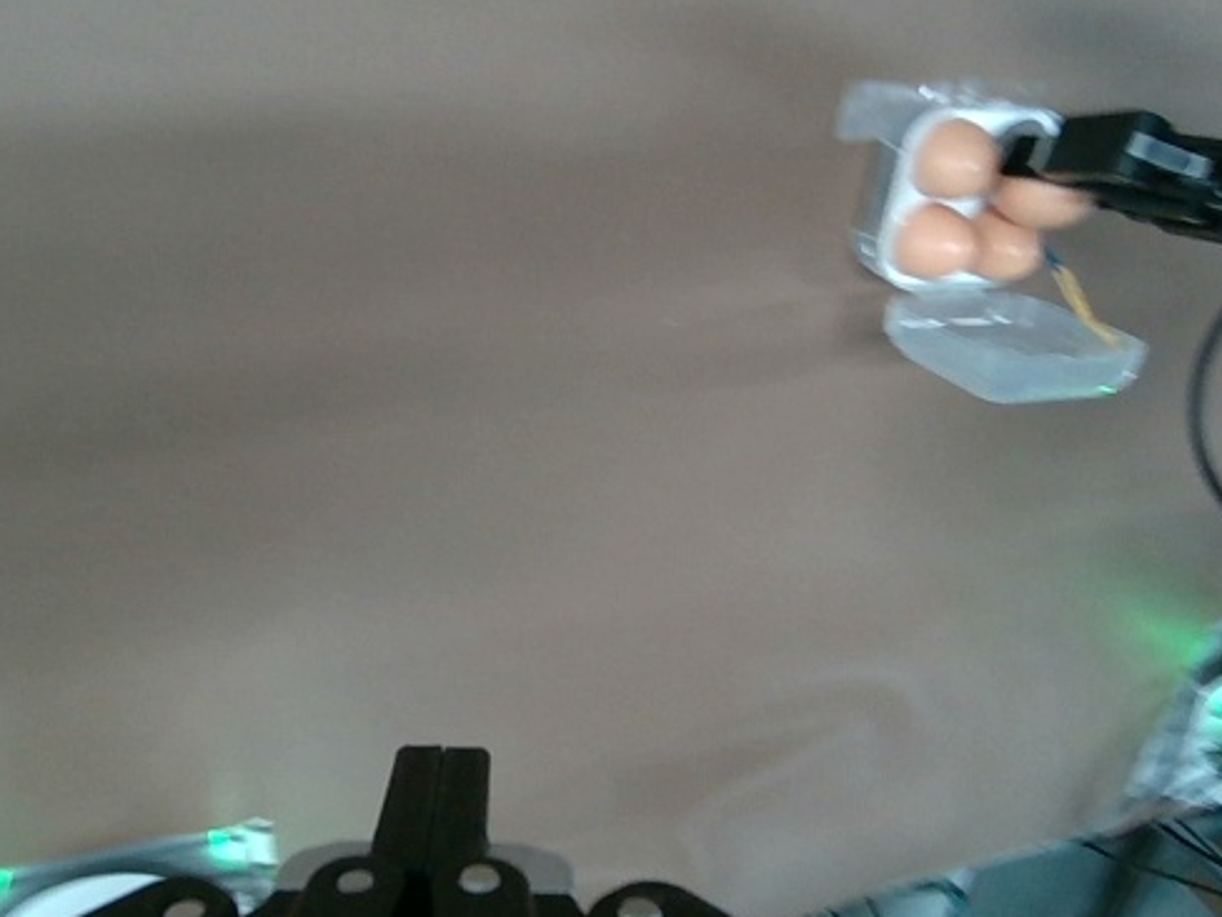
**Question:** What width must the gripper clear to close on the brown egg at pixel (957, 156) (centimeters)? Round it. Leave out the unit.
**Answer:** 5

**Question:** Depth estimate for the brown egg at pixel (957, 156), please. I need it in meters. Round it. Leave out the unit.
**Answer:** 0.50

